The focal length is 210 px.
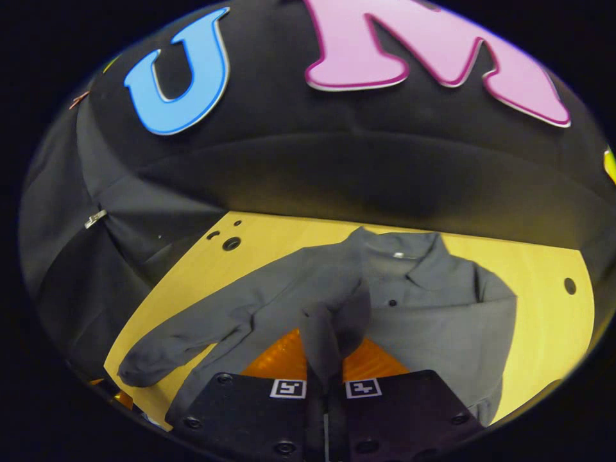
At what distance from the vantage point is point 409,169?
0.871 ft

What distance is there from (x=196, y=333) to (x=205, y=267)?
19.1cm

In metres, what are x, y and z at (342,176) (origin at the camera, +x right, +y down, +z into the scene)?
(0.057, -0.103, 0.323)

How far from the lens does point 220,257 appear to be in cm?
45.2

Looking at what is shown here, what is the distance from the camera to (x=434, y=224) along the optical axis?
35.3cm

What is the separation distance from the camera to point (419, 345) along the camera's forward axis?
201 millimetres

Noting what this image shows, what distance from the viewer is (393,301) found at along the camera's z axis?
0.903 feet

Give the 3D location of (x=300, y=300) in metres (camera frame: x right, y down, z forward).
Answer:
(-0.013, 0.124, 0.307)

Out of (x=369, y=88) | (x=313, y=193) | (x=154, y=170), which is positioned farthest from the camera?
(x=154, y=170)

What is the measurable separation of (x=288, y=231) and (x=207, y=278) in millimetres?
224

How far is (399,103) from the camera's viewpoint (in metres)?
0.182

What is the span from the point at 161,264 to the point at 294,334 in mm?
774

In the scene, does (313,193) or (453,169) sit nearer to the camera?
(453,169)

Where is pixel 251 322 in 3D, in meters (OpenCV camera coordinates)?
(-0.091, 0.164, 0.290)

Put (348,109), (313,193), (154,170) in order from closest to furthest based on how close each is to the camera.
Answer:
(348,109), (313,193), (154,170)

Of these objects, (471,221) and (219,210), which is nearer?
(471,221)

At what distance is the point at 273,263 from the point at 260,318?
125 mm

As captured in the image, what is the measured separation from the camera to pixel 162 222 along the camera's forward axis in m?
0.579

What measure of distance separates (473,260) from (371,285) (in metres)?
0.218

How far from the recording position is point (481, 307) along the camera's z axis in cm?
20.3

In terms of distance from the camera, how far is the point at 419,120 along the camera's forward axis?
0.627 ft

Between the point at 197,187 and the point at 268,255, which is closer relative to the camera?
the point at 268,255

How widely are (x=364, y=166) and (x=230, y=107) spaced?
0.768 feet
